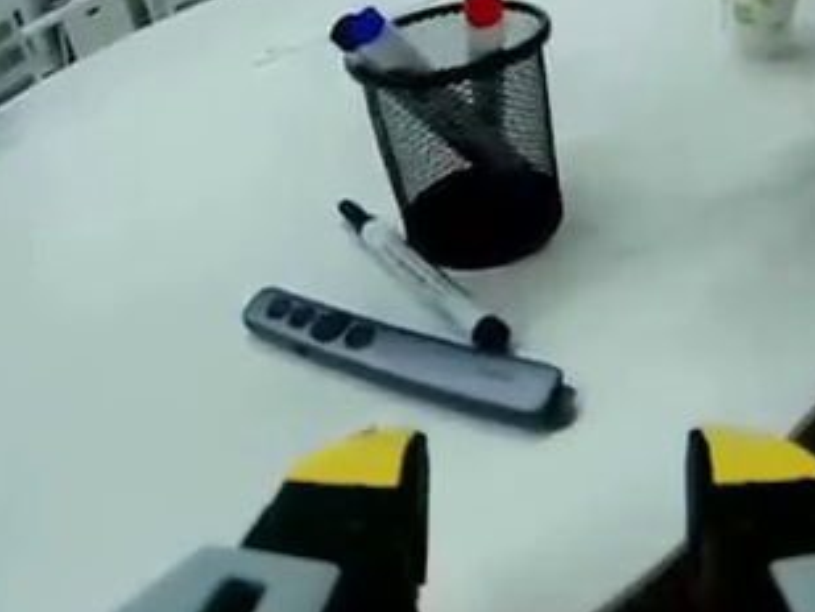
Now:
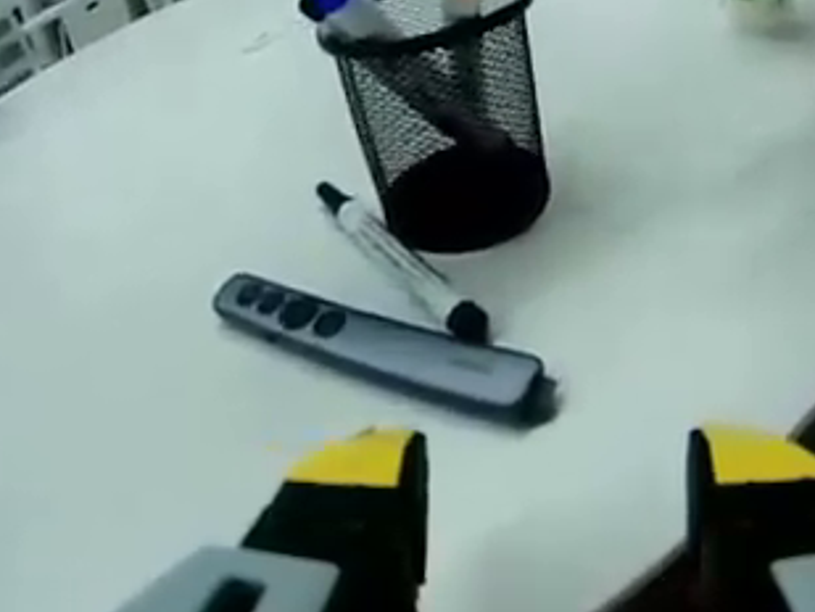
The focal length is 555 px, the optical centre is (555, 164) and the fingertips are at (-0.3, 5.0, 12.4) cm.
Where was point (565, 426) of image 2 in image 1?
[583, 431]
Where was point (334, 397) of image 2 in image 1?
[368, 408]
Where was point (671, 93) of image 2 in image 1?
[675, 115]
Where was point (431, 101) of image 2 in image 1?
[456, 128]
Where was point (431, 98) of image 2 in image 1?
[456, 126]
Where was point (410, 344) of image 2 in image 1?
[437, 356]
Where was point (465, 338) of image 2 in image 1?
[489, 350]
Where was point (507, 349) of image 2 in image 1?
[528, 360]
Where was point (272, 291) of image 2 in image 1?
[302, 305]
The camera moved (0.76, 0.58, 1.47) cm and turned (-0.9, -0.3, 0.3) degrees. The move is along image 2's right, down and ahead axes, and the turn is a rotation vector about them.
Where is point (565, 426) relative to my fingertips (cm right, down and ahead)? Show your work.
Match in image 1: (583, 431)
Lens distortion: significant, but it mostly cancels in the depth
With the camera's turn undone = (583, 431) rotated by (0.9, 0.3, -0.3) degrees = (587, 420)
Disparity in x = 587 - 565 = 22 px
Pixels from centre = 587 - 555 = 32 px
Depth = (focal length * move right - pixels from centre * move ahead) / disparity = (555 * 0.76 - 32 * 1.47) / 22 = (421.8 - 47.04) / 22 = 374.76 / 22 = 17.0 cm
Right of the camera: about 0.3 cm
Down from the camera: about 8.7 cm
Offset = (right, down, depth) - fingertips = (0.3, 8.7, 17.0) - (-0.3, 5.0, 12.4) = (0.6, 3.7, 4.6) cm
Between the fingers? no
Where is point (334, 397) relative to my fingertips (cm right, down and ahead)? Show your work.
Match in image 1: (368, 408)
Lens distortion: too large to triangulate
Estimated depth: about 17.5 cm
Right of the camera: about -7.9 cm
Down from the camera: about 8.3 cm
Offset = (right, down, depth) - fingertips = (-7.9, 8.3, 17.5) - (-0.3, 5.0, 12.4) = (-7.6, 3.3, 5.1) cm
Between the fingers? no
